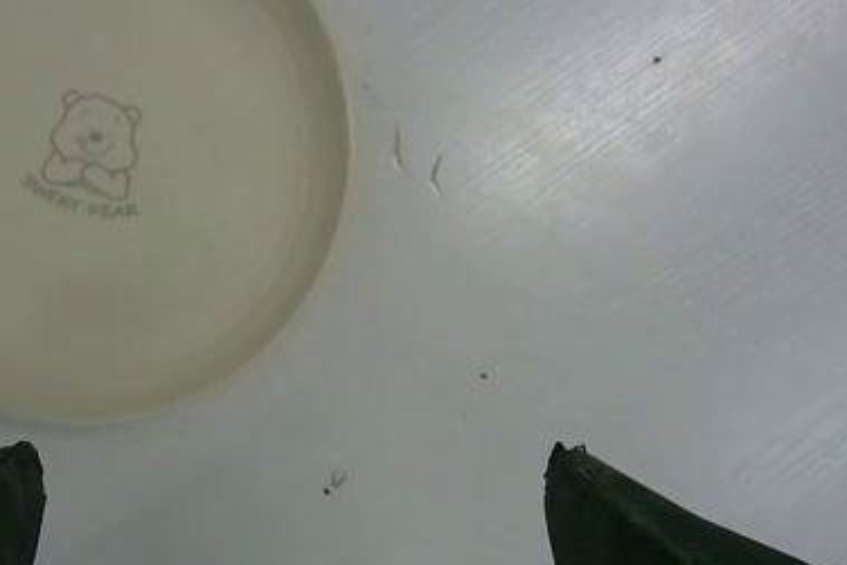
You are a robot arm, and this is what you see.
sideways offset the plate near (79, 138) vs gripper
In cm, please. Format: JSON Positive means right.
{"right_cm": -8.5}
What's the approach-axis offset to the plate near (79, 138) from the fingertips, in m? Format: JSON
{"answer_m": 0.193}
